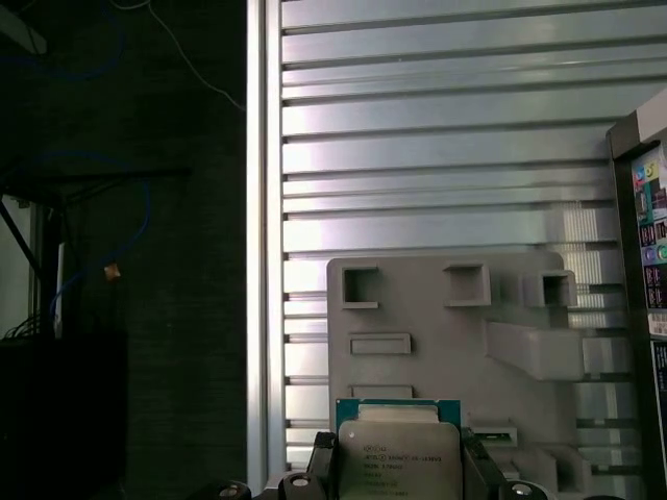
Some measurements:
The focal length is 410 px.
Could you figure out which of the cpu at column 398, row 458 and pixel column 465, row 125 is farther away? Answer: It would be pixel column 465, row 125.
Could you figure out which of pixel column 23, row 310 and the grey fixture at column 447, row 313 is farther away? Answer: It would be pixel column 23, row 310.
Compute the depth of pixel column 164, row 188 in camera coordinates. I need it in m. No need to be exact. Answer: It's roughly 1.37 m from the lens.
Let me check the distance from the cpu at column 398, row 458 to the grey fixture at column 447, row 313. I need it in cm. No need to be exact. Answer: I get 26 cm.
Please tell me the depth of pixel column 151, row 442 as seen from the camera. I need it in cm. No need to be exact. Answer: Its depth is about 129 cm.
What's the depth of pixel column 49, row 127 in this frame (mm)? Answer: Somewhere near 1421 mm.
